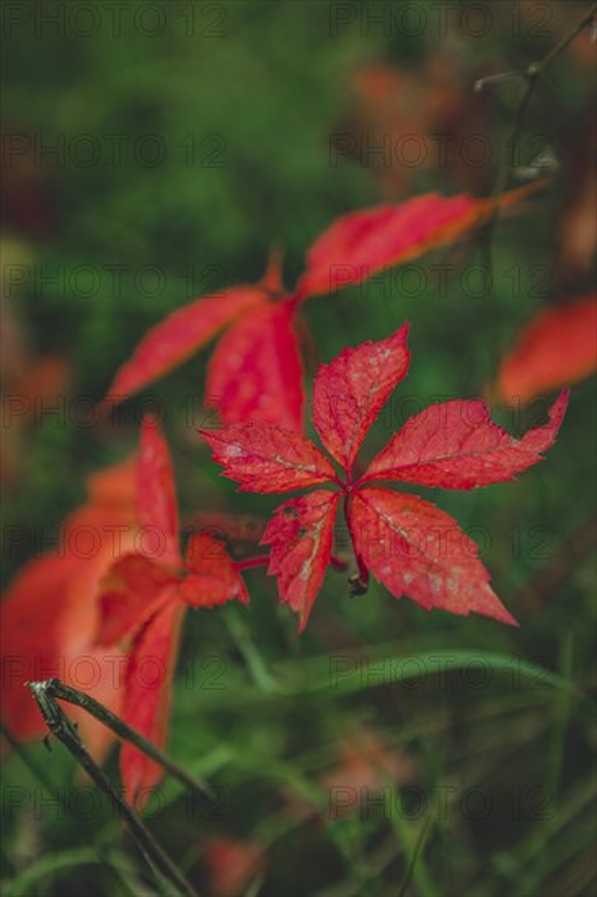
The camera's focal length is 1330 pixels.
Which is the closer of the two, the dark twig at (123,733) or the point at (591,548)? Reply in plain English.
In this photo, of the dark twig at (123,733) and the point at (591,548), the one closer to the camera is the dark twig at (123,733).
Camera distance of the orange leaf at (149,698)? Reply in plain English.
The scene depth at the orange leaf at (149,698) is 32.6 centimeters.
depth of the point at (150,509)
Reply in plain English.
The point at (150,509) appears at a camera distance of 34.8 centimeters.
